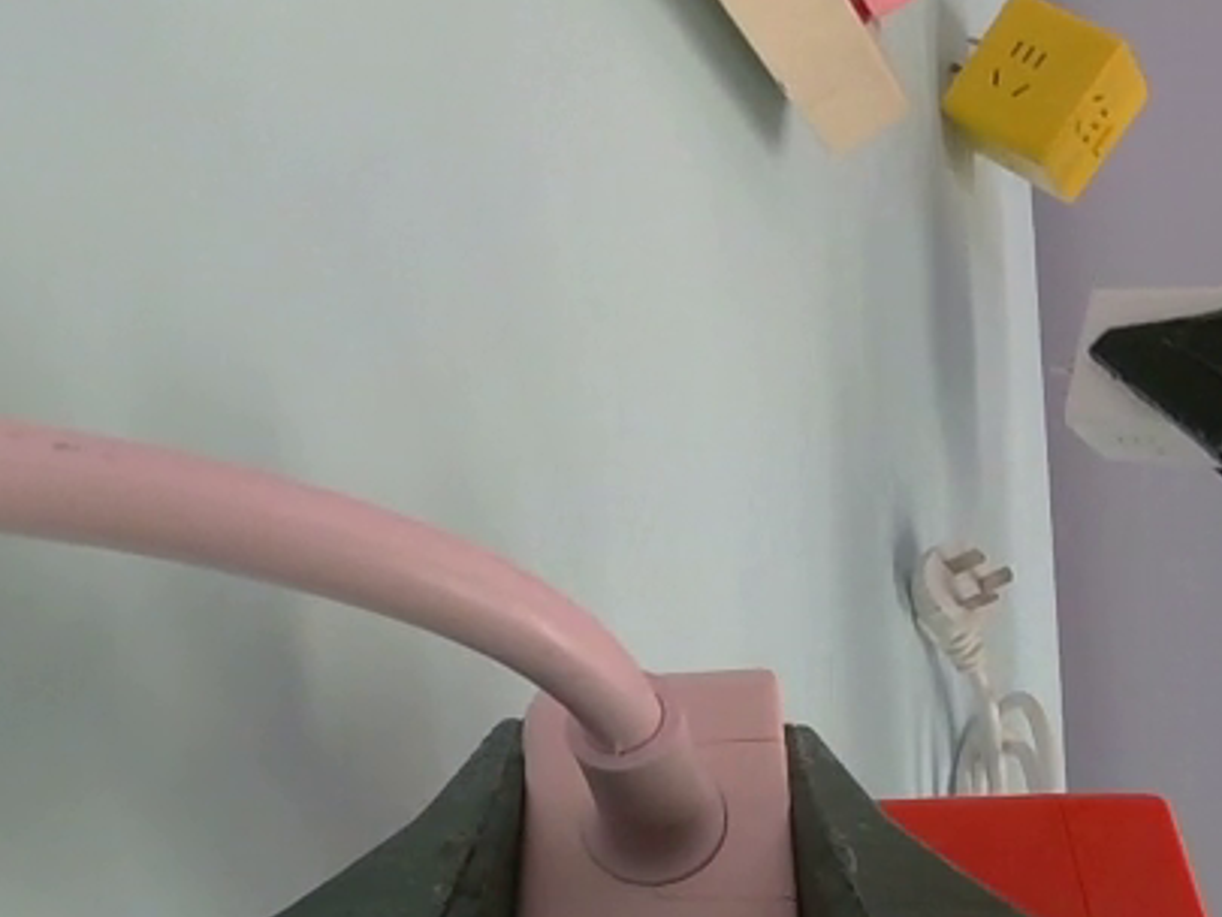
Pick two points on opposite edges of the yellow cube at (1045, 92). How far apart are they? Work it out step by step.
Actual size ≈ 7.7 cm
Edge pixels: (972, 52), (1120, 134)
Size in pixels = √((1120 - 972)² + (134 - 52)²) = 169 px
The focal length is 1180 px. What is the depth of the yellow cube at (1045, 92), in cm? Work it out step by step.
Distance from the camera = focal length × actual size / size in pixels = 1180 × 7.7 / 169 = 53.8 cm
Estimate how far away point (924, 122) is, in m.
0.514
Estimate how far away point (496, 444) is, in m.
0.250
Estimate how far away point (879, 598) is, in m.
0.437
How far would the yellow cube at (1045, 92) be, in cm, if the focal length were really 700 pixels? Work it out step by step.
Distance from the camera = focal length × actual size / size in pixels = 700 × 7.7 / 169 = 31.9 cm
